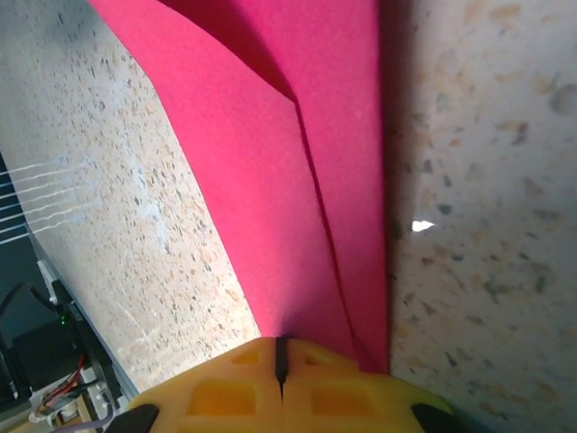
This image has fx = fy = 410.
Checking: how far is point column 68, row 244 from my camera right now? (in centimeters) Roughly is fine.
Around 34 cm.
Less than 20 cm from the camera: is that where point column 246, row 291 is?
Yes.
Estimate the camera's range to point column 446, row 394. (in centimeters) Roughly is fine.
I'd say 6 cm.
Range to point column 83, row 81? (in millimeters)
Somewhere near 153 mm.
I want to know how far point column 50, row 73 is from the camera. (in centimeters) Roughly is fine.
Roughly 19 cm from the viewpoint.
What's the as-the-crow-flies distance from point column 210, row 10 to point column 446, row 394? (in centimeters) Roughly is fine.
Estimated: 7 cm.
